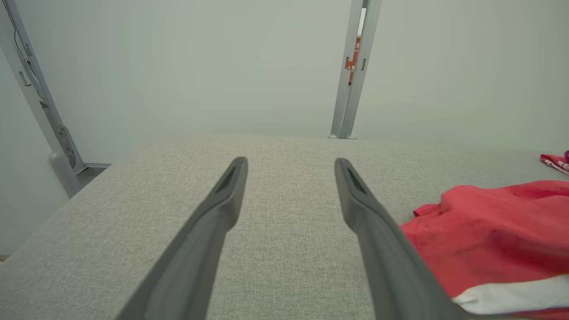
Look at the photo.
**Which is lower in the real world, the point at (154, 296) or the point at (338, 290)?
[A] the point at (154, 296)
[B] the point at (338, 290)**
B

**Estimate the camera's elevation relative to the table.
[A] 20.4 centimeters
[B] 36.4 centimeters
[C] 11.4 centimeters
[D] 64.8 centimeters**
A

